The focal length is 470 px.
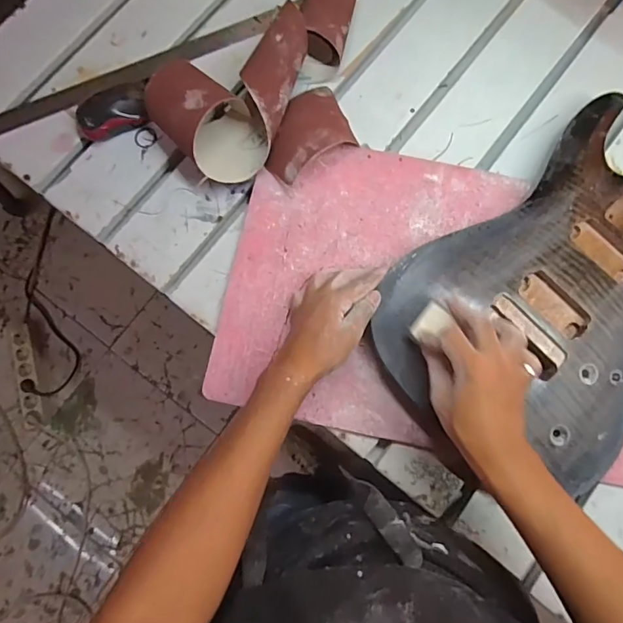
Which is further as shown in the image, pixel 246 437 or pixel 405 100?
pixel 405 100

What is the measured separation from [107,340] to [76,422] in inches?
9.22

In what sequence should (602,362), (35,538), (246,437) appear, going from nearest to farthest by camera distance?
(246,437), (602,362), (35,538)

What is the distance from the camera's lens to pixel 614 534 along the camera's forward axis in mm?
526

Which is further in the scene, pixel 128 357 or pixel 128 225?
pixel 128 357

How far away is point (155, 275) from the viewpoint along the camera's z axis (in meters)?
0.574

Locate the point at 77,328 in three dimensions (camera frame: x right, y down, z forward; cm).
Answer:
(-66.3, 4.5, 138.2)

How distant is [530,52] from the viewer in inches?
23.23

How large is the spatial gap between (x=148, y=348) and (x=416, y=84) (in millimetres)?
1063

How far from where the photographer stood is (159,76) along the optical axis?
536 mm

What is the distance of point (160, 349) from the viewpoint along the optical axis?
4.510 feet

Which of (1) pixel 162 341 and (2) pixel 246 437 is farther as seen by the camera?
(1) pixel 162 341

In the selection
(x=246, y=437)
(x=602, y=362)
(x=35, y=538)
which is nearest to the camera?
(x=246, y=437)

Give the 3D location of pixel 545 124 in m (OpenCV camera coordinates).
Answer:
(0.302, -0.242, 0.576)

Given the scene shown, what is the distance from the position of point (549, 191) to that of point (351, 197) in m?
0.228

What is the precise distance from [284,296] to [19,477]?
3.814 ft

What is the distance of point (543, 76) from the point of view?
23.08 inches

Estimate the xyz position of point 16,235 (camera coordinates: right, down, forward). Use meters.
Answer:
(-0.861, -0.228, 1.416)

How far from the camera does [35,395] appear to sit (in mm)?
1337

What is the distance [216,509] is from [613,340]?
430mm

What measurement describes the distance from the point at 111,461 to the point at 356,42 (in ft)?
3.991

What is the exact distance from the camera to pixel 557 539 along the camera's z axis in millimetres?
363

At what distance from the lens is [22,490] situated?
1328 millimetres
